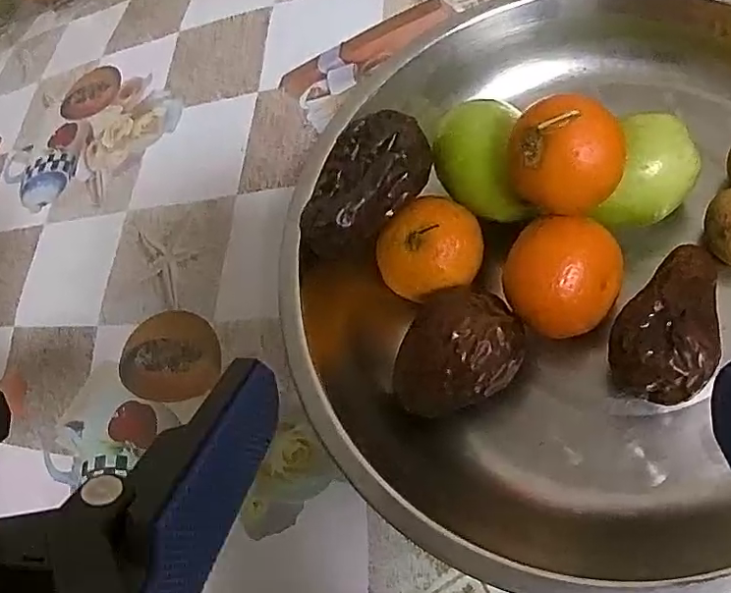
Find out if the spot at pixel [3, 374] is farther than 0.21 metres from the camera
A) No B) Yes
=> B) Yes
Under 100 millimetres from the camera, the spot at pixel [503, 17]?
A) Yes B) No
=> B) No
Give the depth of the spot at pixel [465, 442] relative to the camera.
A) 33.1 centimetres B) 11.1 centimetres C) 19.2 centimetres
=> C) 19.2 centimetres
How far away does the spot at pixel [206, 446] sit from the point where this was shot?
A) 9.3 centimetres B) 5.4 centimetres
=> A) 9.3 centimetres
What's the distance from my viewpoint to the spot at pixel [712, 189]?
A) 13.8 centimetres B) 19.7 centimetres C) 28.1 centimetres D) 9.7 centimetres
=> B) 19.7 centimetres
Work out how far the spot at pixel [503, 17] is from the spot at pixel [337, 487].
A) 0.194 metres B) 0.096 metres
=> A) 0.194 metres
